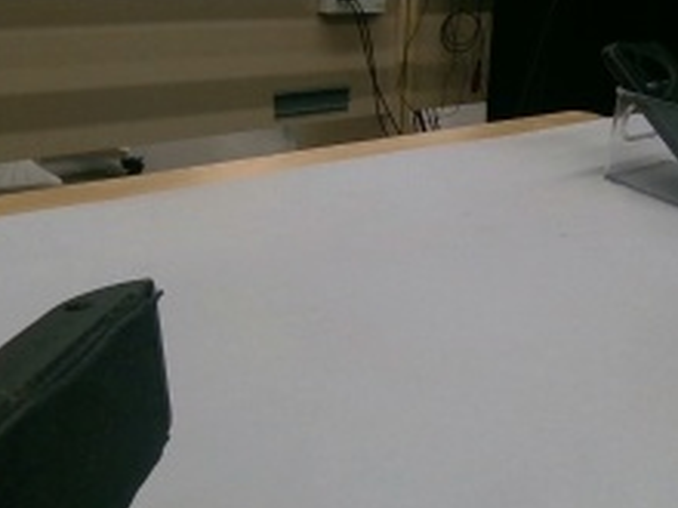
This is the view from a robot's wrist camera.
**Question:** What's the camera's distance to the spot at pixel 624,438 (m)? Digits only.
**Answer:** 0.249

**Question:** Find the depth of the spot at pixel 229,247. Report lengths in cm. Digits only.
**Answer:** 39.9

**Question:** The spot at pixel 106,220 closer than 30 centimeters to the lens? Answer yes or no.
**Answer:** No.

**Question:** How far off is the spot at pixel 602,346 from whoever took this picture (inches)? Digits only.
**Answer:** 12.1

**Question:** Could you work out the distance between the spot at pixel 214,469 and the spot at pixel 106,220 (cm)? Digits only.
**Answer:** 23.9

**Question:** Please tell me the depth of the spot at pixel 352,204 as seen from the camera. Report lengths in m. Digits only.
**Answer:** 0.463

